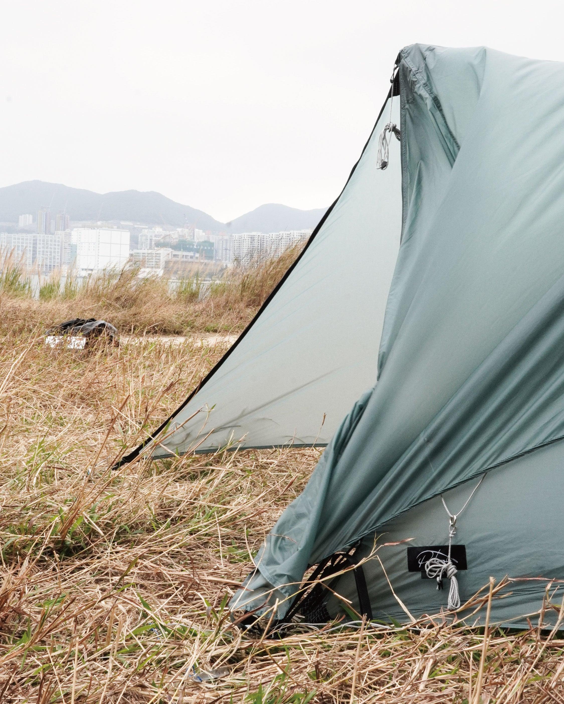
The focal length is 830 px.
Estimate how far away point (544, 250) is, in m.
1.567
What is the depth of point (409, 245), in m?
1.657
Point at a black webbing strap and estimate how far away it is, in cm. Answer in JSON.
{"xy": [360, 588], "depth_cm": 158.5}
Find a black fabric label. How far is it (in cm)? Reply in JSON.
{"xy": [435, 552], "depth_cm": 156.2}
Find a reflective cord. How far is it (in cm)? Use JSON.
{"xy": [448, 565], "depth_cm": 155.0}
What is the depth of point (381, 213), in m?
2.132
